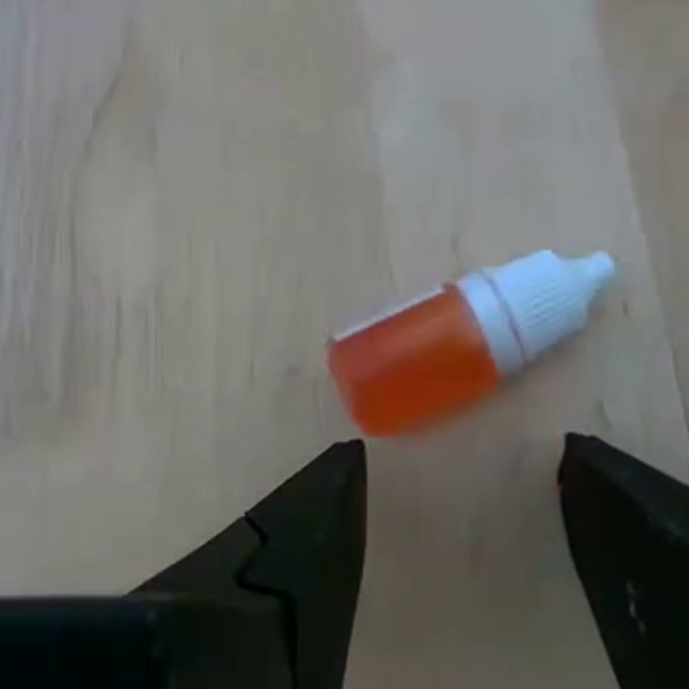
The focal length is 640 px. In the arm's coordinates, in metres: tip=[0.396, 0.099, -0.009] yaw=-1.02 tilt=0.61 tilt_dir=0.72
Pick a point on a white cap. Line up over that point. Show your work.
White cap: pixel (532, 295)
Going straight down, the gripper lands at: (458, 453)
Error right in the picture ≈ 0.013 m
Error up in the picture ≈ 0.025 m
Picture right, in the arm's axes = (cos(yaw), sin(yaw)) = (cos(-1.02), sin(-1.02)) = (0.523, -0.852)
Picture up, in the arm's axes = (-sin(yaw), cos(yaw)) = (0.852, 0.523)
Move = error right · picture right + error up · picture up = 0.013 · (0.523, -0.852) + 0.025 · (0.852, 0.523) = (0.028, 0.002) m
Target = tip + move = (0.396, 0.099) + (0.028, 0.002) = (0.424, 0.101) m
Length of the move = √(0.028² + 0.002²) = 0.028 m
Lined up before moving (within 0.02 m)? 0.028 ≥ 0.02, so no
